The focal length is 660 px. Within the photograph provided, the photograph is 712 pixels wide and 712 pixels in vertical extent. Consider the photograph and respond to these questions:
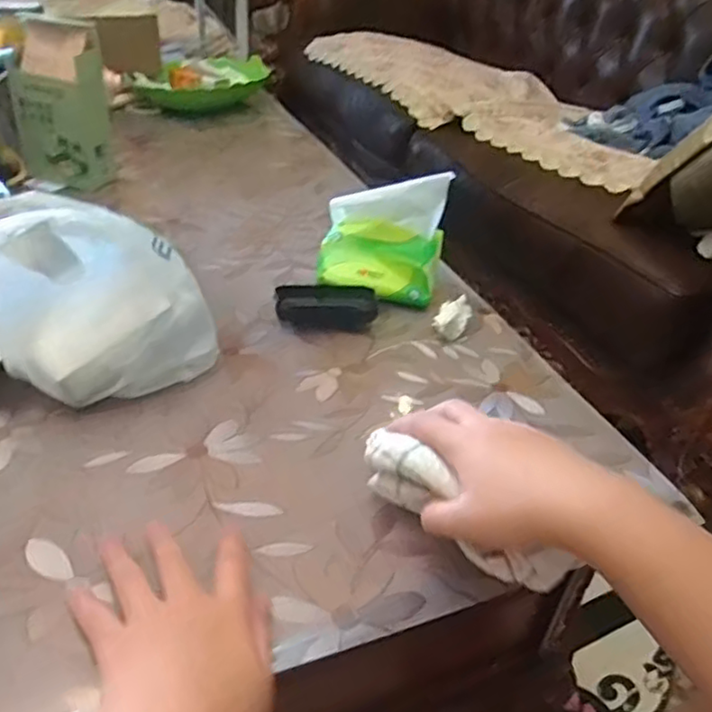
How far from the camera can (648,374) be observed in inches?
45.18

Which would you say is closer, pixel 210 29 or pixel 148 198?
pixel 148 198

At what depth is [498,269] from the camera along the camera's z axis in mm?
1413

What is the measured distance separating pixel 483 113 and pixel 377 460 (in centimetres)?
128.8

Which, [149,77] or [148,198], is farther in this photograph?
[149,77]

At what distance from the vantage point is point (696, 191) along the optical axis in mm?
1029

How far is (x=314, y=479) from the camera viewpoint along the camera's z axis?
1.748 ft

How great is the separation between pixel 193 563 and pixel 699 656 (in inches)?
11.89

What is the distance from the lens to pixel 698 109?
1.38 meters

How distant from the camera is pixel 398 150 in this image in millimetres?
1734

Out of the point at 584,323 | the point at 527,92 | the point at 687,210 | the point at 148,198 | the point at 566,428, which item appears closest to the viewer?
the point at 566,428

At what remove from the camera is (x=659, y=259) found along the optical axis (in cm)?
110.8

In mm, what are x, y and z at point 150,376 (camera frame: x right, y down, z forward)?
(-180, 18, 577)

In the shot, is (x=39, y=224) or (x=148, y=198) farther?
(x=148, y=198)

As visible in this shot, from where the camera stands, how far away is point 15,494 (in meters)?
0.50

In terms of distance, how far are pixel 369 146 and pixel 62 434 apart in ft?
4.96

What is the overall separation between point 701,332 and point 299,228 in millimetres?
644

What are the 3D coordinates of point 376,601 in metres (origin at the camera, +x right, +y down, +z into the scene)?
(0.014, 0.168, 0.448)

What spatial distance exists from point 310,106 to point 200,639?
7.109 ft

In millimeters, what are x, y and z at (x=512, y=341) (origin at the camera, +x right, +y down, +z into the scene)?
(172, -16, 721)

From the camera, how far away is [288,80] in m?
2.36

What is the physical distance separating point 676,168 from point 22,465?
1.00m

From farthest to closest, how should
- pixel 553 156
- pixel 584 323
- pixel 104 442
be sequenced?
pixel 553 156 → pixel 584 323 → pixel 104 442
